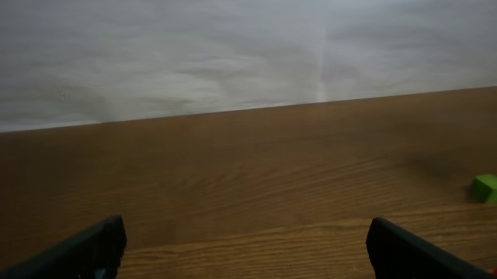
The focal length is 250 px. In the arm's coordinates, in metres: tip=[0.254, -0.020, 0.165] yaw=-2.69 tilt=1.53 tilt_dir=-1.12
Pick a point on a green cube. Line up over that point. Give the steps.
Green cube: pixel (484, 187)
Going straight down, the gripper lands: below the image
Offset right in the image ≈ 0.297 m
Offset up in the image ≈ 0.208 m
Image right, in the arm's axes = (cos(yaw), sin(yaw)) = (cos(-2.69), sin(-2.69)) = (-0.900, -0.436)
Image up, in the arm's axes = (-sin(yaw), cos(yaw)) = (0.436, -0.900)
Move = offset right × image right + offset up × image up = 0.297 × (-0.900, -0.436) + 0.208 × (0.436, -0.900) = (-0.177, -0.317) m
Goal = tip + move = (0.254, -0.020) + (-0.177, -0.317) = (0.077, -0.337) m
Length of the move = √((-0.177)² + (-0.317)²) = 0.363 m
Lined up before moving (within 0.02 m)? 0.363 ≥ 0.02, so no
